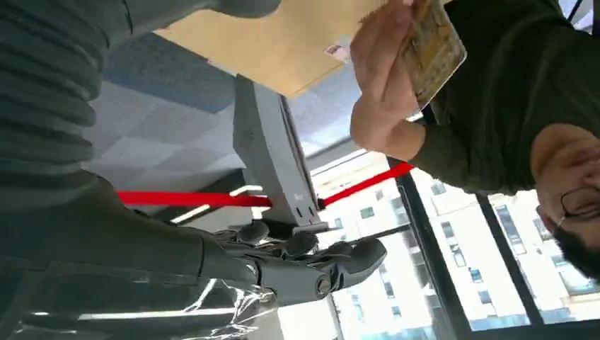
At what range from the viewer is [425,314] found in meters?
3.10

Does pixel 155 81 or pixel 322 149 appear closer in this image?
pixel 155 81

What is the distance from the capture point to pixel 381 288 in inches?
133.09

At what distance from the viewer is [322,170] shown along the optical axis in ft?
12.13

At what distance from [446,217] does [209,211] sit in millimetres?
2512

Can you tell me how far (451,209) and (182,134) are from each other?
2609 mm

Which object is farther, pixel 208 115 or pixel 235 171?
pixel 235 171

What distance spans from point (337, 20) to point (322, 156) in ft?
10.31

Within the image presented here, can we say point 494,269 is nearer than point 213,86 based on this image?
No

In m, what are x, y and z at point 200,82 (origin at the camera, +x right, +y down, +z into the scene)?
(-0.571, -0.512, 1.744)

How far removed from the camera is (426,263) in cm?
303.5

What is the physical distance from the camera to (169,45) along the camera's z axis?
1.42 meters

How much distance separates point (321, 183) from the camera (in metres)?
3.91

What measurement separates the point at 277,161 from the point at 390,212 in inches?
96.28

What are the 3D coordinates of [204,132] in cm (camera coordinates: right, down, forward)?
(-72.3, -30.3, 231.3)

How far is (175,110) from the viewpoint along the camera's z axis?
6.394 ft

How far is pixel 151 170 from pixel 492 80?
267.0cm

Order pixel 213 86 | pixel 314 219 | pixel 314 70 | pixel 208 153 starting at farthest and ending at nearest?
pixel 208 153
pixel 213 86
pixel 314 219
pixel 314 70

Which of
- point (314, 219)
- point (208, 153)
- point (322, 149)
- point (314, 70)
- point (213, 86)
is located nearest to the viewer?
point (314, 70)

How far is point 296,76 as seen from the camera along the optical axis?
0.64 meters

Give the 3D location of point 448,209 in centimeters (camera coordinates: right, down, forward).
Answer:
(150.0, 37.8, 309.7)

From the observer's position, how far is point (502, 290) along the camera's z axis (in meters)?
2.72

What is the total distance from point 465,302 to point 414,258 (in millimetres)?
600
